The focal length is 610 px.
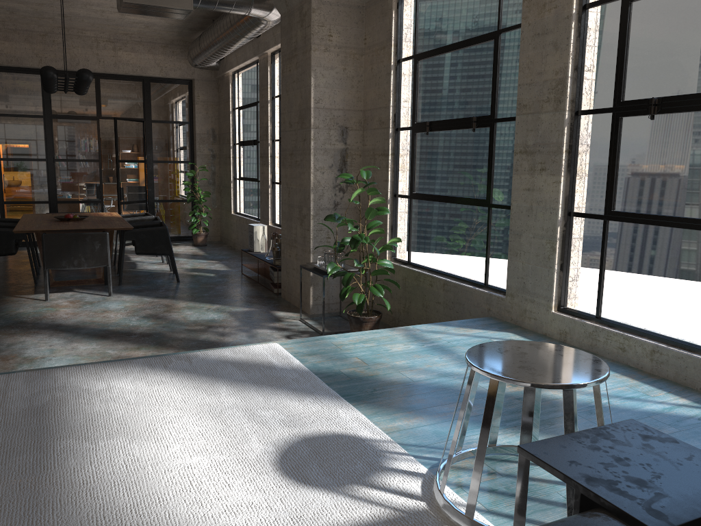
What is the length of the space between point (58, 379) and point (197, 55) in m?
8.02

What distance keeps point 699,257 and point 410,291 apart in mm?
2782

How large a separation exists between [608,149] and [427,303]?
2.19m

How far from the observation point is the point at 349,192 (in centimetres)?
632

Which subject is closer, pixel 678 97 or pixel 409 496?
pixel 409 496

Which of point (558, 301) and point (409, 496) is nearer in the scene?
point (409, 496)

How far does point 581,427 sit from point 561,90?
2.16 m

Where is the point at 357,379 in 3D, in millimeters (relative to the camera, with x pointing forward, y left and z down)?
(3150, -37, 602)

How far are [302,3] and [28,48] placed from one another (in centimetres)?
665

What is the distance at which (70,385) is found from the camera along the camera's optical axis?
2.98 metres

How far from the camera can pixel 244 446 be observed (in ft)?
7.77

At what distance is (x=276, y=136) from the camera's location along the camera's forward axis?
8969 mm

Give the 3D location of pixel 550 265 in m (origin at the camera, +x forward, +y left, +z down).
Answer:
(3.95, -1.30, 0.02)

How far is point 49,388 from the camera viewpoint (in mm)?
2939

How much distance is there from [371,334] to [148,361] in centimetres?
140

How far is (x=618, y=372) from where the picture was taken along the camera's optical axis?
3.32 metres

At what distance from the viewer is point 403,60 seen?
5.58 meters

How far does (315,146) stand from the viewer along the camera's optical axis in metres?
6.08

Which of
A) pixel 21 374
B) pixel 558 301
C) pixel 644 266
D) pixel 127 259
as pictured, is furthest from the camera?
pixel 127 259

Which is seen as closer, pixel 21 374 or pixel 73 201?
pixel 21 374

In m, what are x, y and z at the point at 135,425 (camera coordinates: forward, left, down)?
(2.53, 0.90, 0.68)

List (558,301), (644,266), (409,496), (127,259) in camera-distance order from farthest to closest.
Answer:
1. (127,259)
2. (558,301)
3. (644,266)
4. (409,496)

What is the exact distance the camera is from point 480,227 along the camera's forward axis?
471cm
